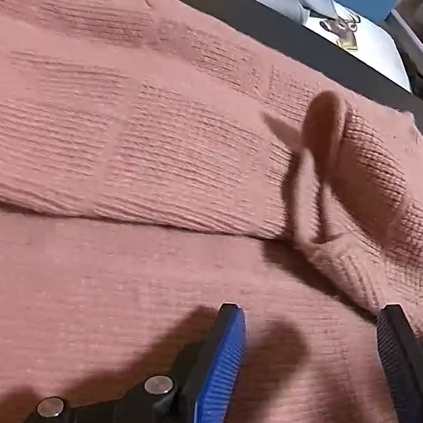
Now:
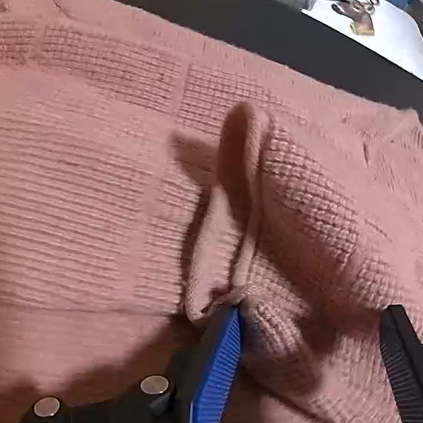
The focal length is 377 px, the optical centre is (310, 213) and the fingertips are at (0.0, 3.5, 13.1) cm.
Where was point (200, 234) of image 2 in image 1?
[296, 184]
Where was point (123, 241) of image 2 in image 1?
[251, 184]
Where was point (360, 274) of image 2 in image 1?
[409, 214]
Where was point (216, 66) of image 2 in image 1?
[286, 67]
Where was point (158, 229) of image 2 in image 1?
[270, 178]
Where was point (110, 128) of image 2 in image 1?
[226, 104]
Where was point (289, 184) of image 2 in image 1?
[363, 146]
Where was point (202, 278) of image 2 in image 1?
[303, 213]
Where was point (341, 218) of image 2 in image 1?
[396, 171]
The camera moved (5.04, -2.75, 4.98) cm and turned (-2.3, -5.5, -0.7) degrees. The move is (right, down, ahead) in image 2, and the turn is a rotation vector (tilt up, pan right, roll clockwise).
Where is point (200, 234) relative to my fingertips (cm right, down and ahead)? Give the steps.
Match in image 1: (296, 184)
Lens distortion: small
Without the rotation = (296, 184) rotated by (2.3, 5.5, 0.7) degrees = (333, 169)
Parallax in x = 333 - 200 = 133 px
Pixels from centre = 333 - 310 = 23 px
Depth = (focal length · move right - pixels from centre · move ahead) / parallax = (377 · 5.04 - 23 · 4.98) / 133 = (1900.08 - 114.54) / 133 = 1785.54 / 133 = 13.4 cm
Right of the camera = (x - centre x) · depth / focal length = (200 - 310) · 13.4 / 377 = -3.9 cm
Down from the camera = (y - centre y) · depth / focal length = (234 - 213) · 13.4 / 377 = 0.7 cm
Offset = (right, down, depth) - fingertips = (-3.9, 0.7, 13.4) - (0.0, 3.5, 13.1) = (-3.9, -2.8, 0.3) cm
Between the fingers? no
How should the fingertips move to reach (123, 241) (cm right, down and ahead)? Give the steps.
Match in image 1: (251, 184)
Lens distortion: too large to triangulate
Estimated depth ≈ 11.1 cm
Right of the camera ≈ -6.0 cm
Down from the camera ≈ 0.9 cm
Offset = (right, down, depth) - fingertips = (-6.0, 0.9, 11.1) - (0.0, 3.5, 13.1) = (-6.0, -2.6, -2.0) cm
Between the fingers? no
